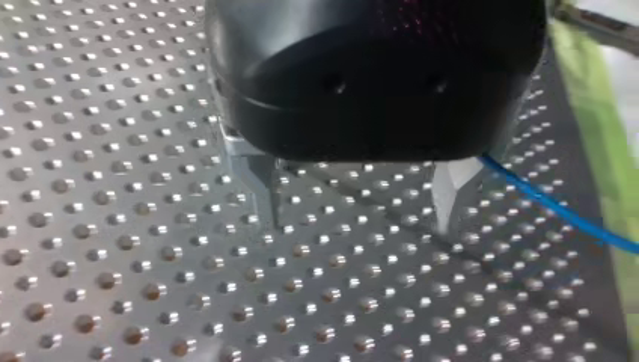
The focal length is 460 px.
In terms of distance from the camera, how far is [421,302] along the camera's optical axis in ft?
0.787

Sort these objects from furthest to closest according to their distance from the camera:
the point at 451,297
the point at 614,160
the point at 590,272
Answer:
the point at 614,160 > the point at 590,272 > the point at 451,297

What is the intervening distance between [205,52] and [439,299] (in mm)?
215

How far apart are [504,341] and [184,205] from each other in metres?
0.180

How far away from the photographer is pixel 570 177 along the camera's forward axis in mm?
335

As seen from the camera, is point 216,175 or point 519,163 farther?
point 519,163

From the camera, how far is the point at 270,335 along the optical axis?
208mm

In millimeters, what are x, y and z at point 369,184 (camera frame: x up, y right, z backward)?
(6, 27, -278)

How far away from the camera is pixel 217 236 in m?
0.230

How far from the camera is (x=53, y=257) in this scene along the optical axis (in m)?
0.202

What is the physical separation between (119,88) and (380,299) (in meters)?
0.190

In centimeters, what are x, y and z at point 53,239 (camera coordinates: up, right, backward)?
(-2.0, -12.2, -20.7)

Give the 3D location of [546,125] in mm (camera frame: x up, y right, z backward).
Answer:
(55, 175, -363)

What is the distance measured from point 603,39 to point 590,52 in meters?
0.060

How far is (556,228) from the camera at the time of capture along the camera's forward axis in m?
0.300

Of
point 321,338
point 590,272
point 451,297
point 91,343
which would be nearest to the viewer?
point 91,343

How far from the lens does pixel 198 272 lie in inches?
8.52

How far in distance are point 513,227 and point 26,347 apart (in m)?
0.263

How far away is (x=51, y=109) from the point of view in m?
0.246

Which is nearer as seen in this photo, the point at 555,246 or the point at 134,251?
the point at 134,251

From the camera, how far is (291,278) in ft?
0.749

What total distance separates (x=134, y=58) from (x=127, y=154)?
0.253 ft

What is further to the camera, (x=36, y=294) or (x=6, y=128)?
(x=6, y=128)
